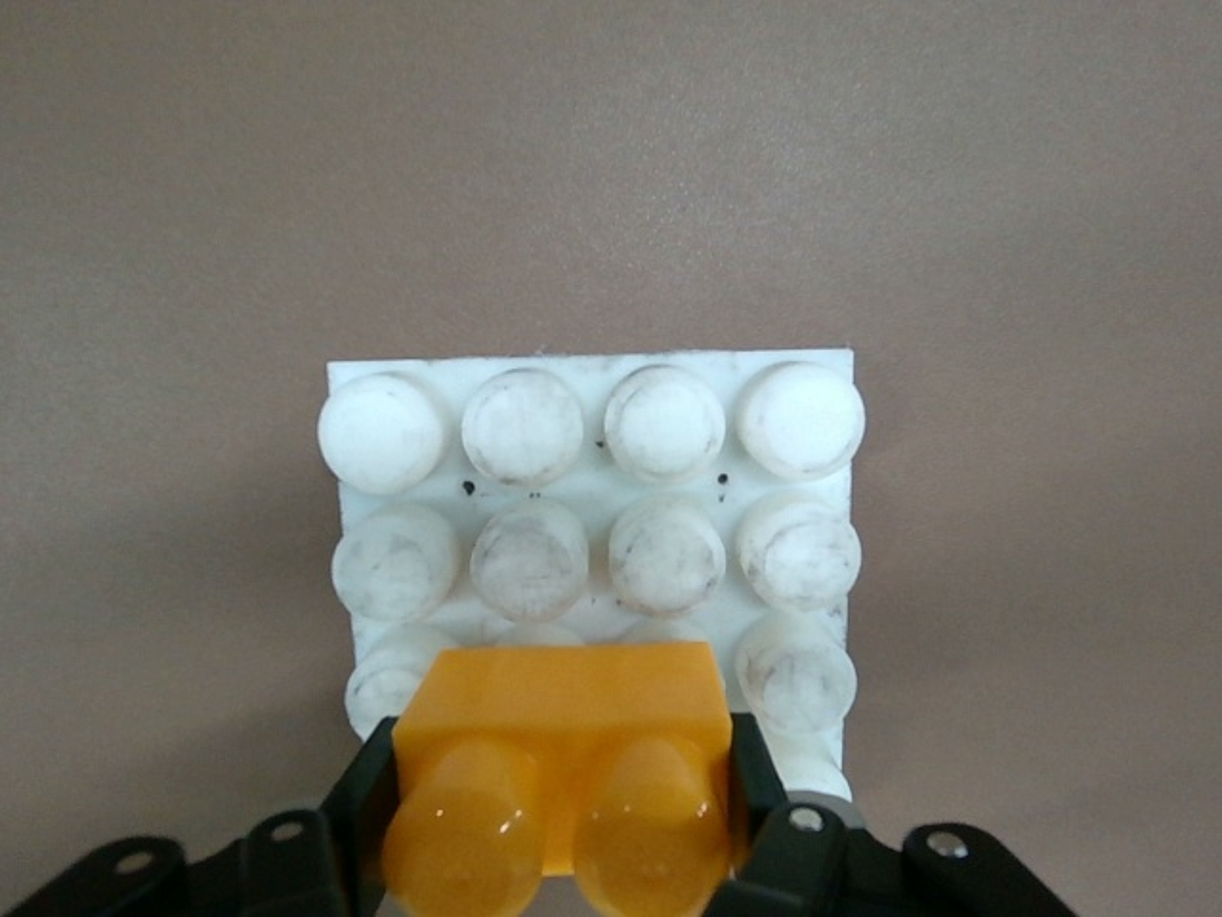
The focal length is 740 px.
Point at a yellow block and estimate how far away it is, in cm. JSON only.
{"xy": [548, 759], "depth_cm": 13.4}
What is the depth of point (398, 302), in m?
0.177
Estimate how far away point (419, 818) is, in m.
0.120
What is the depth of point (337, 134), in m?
0.171
